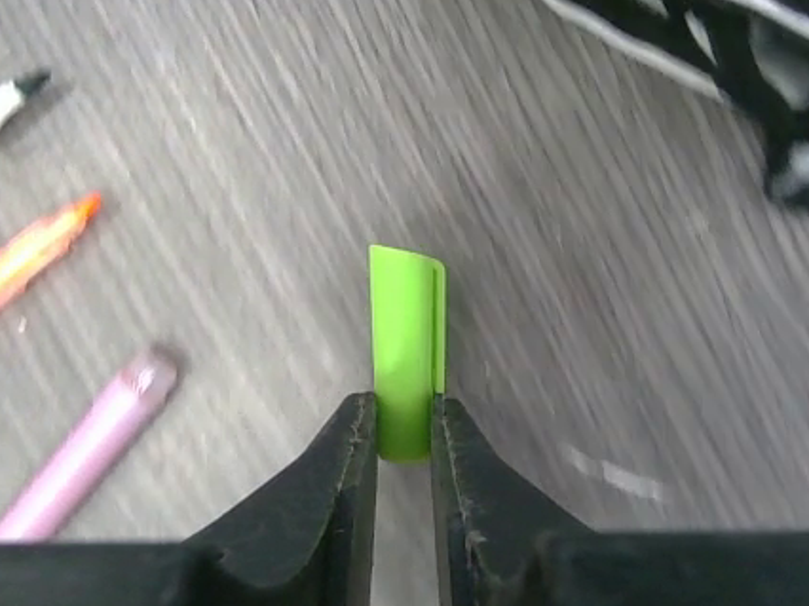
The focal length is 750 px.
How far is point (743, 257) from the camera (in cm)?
15.4
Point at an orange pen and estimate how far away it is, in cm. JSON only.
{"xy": [4, 274], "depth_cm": 15.5}
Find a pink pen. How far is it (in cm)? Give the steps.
Location: (130, 401)
Endpoints: (67, 441), (105, 472)
Size in the image = √((105 - 67)² + (472 - 441)²) = 49 px
Physical size ≈ 1.0 cm
Distance = focal length · physical size / size in the image = 750 · 1.0 / 49 = 15.3 cm
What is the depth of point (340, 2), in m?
0.152
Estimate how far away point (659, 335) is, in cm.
15.7
